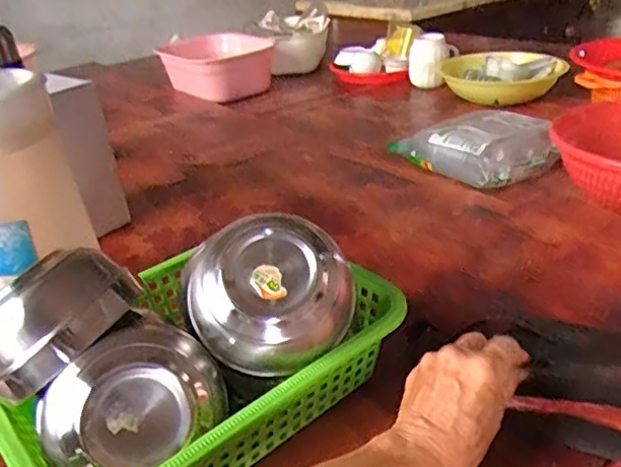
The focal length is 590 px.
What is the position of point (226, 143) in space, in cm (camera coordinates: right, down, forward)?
(-16.8, -18.0, 117.8)

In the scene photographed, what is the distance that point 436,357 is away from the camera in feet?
1.320

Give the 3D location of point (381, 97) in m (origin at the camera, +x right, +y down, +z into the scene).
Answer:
(0.171, -0.328, 1.424)

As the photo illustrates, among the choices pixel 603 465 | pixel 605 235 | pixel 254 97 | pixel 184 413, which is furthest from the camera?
pixel 254 97

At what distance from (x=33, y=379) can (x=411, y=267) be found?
41.3 centimetres

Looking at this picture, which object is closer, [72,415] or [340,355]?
[72,415]

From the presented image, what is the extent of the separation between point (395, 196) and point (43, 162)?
46.0 cm

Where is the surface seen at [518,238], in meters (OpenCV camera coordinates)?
(0.250, 0.005, 0.708)

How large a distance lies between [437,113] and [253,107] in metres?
0.425

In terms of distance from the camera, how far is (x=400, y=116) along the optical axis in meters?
1.369

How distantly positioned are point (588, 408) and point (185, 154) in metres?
0.818

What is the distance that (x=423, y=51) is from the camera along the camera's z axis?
1360 millimetres

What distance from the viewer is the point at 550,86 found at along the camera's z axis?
3.867 feet

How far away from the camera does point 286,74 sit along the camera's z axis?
5.007 ft

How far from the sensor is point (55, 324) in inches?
15.33

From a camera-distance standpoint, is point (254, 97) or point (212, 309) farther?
point (254, 97)

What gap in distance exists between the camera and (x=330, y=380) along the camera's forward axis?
458mm

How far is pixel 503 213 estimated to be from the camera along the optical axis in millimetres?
769

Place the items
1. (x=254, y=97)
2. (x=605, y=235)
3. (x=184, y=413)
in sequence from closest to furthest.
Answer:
(x=184, y=413) → (x=605, y=235) → (x=254, y=97)

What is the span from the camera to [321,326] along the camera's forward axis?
41.4 centimetres

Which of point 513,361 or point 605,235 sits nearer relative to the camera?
point 513,361

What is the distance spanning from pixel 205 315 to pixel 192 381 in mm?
47

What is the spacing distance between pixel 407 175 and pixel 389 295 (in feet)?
1.484
